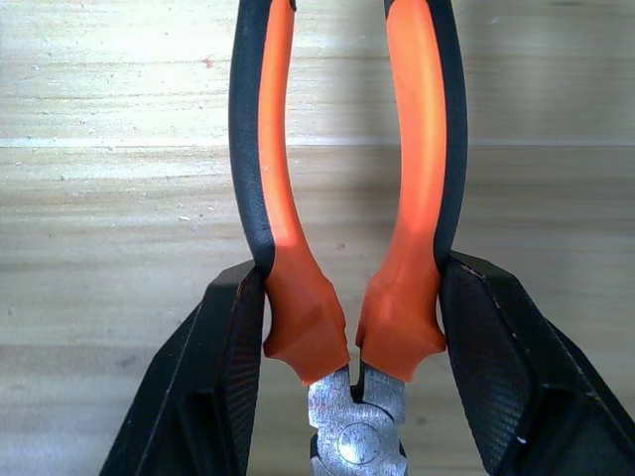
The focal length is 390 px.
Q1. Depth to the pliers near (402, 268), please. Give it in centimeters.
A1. 8.7 centimeters

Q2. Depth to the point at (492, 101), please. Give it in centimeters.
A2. 15.0 centimeters

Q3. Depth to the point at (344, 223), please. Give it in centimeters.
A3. 14.8 centimeters

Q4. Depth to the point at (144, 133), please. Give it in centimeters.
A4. 15.9 centimeters

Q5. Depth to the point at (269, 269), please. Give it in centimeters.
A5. 8.6 centimeters

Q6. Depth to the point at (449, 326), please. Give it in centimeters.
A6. 9.1 centimeters

